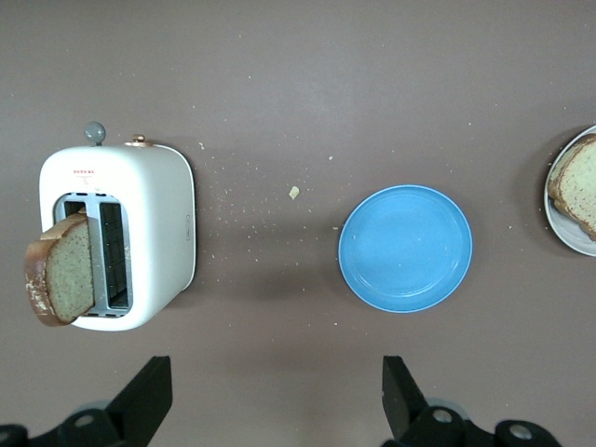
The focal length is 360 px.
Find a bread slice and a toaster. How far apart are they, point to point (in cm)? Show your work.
Bread slice: pixel (59, 274), depth ≈ 36.7 cm
Toaster: pixel (133, 186), depth ≈ 40.0 cm
Gap in the image plane ≈ 11.2 cm
Depth gap = 40.0 − 36.7 = 3.3 cm
Straight-line distance = √(gap in the image plane² + depth gap²) = √(11.2² + 3.3²) = 11.7 cm
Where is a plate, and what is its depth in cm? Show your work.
Location: (404, 258)
Edges: (358, 295), (452, 201)
Span in the image = √((452 − 358)² + (295 − 201)²) = 133 px
True span ≈ 19.9 cm
Depth = focal length × true span ÷ span in the image = 360 × 19.9 ÷ 133 = 53.9 cm
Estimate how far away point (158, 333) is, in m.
0.615
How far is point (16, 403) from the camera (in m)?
0.659
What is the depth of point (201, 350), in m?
0.619
